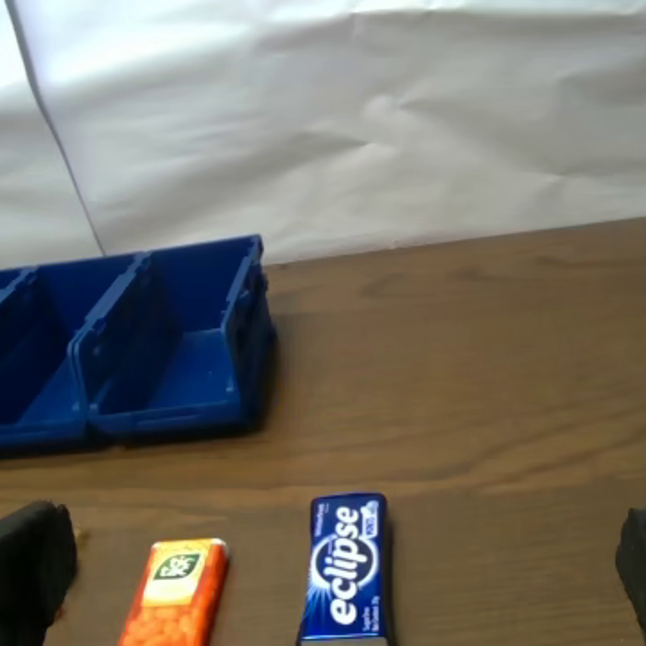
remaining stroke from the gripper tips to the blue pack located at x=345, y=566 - 4.1in
